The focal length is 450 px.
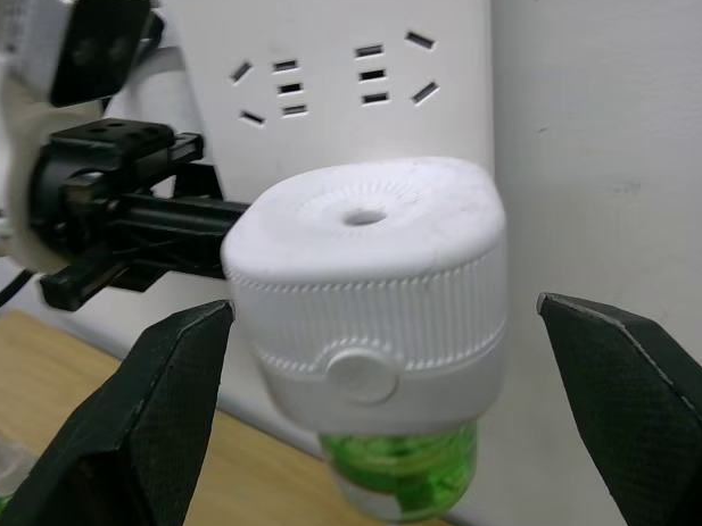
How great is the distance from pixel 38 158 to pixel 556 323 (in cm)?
16.3

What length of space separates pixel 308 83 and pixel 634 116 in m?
0.106

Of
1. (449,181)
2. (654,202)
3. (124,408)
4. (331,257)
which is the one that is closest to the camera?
(124,408)

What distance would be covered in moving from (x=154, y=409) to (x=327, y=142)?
0.112 m

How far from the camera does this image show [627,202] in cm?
15.5

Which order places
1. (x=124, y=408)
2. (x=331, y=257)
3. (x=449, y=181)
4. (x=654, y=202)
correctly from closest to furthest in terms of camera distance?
(x=124, y=408) < (x=331, y=257) < (x=449, y=181) < (x=654, y=202)

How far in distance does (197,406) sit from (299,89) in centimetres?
10.8

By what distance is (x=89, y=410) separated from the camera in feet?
0.203

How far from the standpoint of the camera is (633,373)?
0.228 ft

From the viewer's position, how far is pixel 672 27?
126mm

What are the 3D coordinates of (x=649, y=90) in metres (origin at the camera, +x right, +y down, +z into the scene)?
(0.093, -0.054, 0.136)

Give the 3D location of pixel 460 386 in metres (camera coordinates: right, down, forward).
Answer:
(0.023, 0.027, 0.095)

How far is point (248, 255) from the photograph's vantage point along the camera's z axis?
0.094 meters

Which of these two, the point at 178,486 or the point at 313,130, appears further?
the point at 313,130

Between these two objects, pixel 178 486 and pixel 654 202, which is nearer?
pixel 178 486

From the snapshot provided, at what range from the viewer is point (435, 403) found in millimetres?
95

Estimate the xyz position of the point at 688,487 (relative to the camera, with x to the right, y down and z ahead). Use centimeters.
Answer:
(4.6, 3.1, 5.9)

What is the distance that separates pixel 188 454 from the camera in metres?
0.075

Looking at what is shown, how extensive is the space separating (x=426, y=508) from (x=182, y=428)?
86 millimetres

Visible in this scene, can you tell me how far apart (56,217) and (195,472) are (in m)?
0.109

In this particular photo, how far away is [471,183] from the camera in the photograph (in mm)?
115

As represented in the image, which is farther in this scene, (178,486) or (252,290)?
(252,290)

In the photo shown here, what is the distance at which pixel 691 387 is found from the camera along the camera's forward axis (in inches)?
2.42
